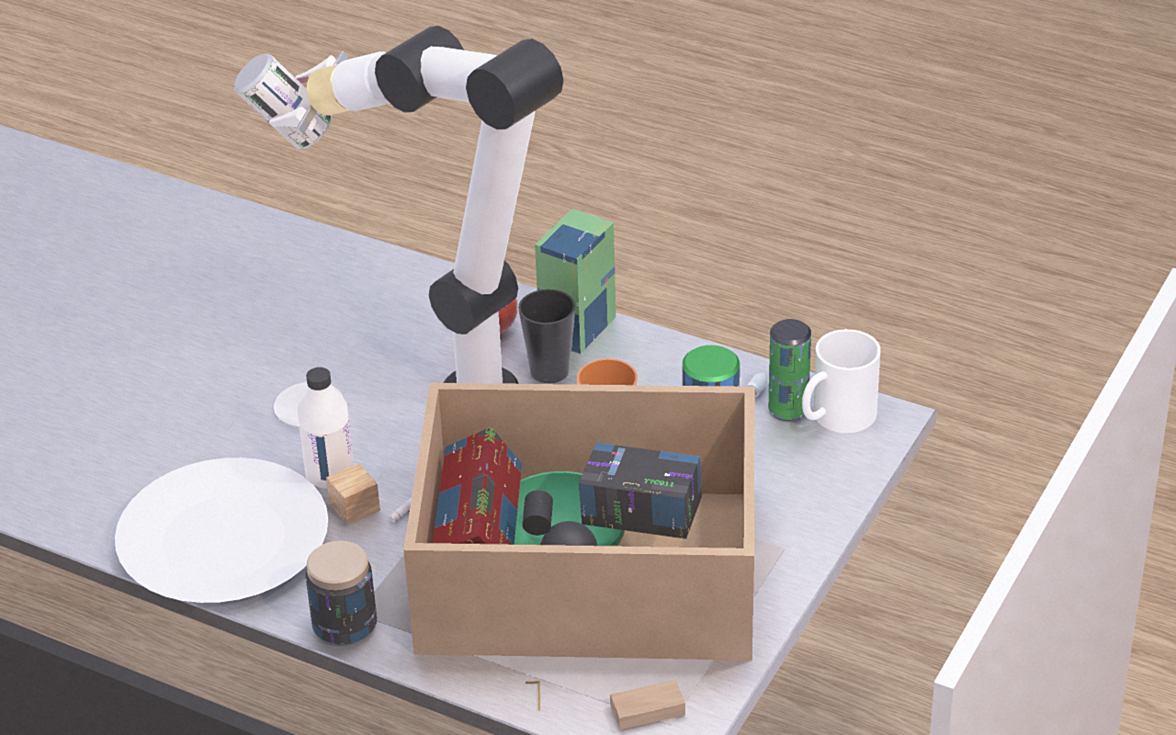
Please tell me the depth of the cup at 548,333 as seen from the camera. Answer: Approximately 3.34 meters.
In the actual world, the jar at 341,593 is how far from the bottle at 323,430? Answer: Approximately 0.27 meters.
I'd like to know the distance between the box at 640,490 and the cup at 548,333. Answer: Approximately 0.43 meters.
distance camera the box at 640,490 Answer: Approximately 2.97 meters.
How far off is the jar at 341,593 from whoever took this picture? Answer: Approximately 2.98 meters.
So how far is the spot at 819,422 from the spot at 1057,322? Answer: Approximately 1.50 meters.
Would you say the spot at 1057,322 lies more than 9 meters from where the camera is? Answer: No.
